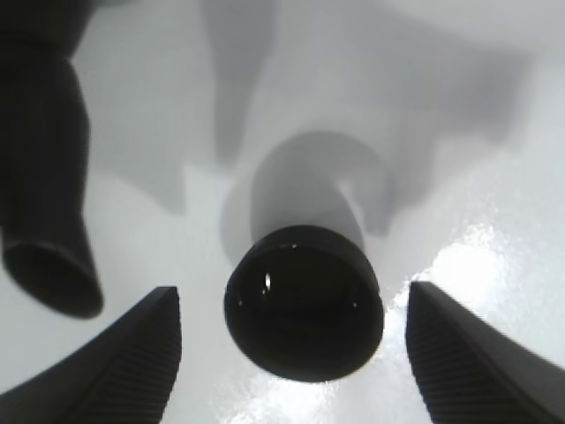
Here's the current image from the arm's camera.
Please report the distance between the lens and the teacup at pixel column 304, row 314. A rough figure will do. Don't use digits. seven inches
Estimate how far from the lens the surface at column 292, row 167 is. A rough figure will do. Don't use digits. seven inches
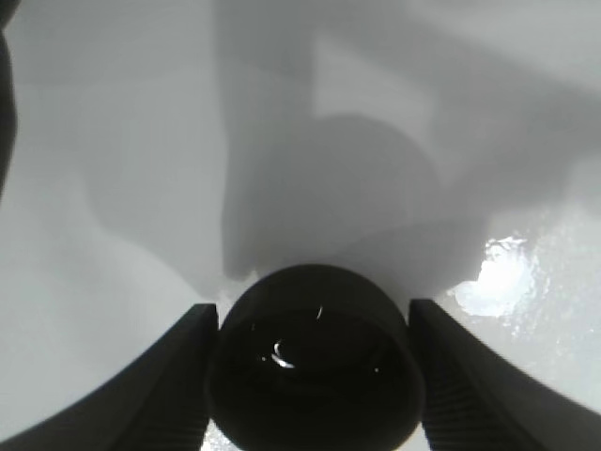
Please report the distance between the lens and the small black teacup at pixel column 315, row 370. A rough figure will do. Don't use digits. five inches
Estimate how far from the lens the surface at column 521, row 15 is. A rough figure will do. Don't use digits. four inches
